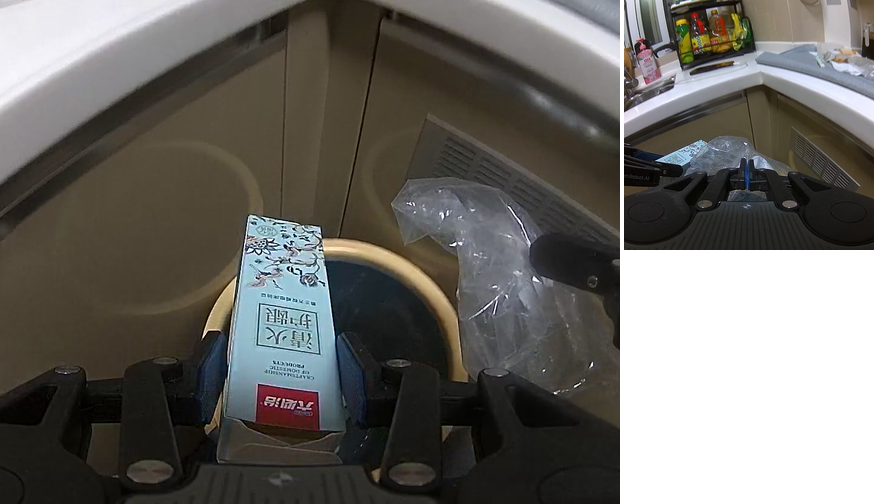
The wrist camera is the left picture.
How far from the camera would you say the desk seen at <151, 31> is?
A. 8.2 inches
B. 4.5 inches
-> A.
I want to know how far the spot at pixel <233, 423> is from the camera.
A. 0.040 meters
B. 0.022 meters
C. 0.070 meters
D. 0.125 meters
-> D.
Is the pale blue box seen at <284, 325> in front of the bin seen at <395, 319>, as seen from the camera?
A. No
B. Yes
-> B.
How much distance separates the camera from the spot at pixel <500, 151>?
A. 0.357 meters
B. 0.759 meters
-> A.
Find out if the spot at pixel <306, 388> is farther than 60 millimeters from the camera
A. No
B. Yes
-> B.
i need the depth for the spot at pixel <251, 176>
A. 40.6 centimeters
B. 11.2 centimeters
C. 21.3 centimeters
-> A.
